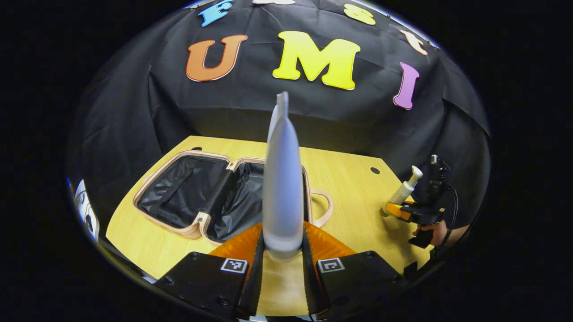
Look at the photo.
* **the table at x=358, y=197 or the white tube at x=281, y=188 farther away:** The table.
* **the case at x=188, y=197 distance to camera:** 0.292 metres.
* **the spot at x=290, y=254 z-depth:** 0.097 metres.
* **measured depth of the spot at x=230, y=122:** 0.575 metres.
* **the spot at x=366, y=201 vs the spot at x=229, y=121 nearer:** The spot at x=366, y=201.
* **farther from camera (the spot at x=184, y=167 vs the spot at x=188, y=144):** The spot at x=188, y=144.
